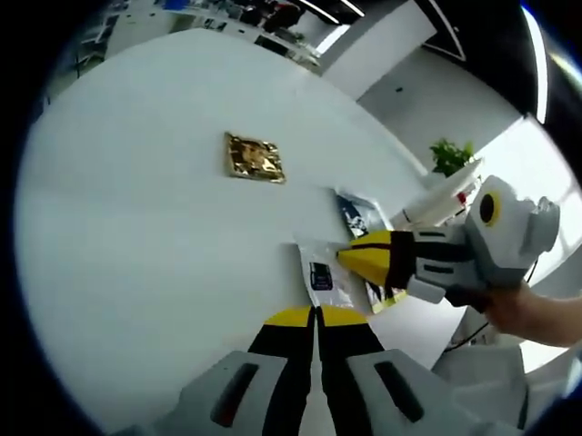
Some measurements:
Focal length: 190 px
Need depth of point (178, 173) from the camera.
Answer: Approx. 0.118m.
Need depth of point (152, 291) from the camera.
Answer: Approx. 0.074m.
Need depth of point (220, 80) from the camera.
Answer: Approx. 0.221m.
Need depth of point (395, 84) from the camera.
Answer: Approx. 2.341m.
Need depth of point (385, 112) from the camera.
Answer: Approx. 2.542m.
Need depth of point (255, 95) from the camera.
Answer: Approx. 0.253m.
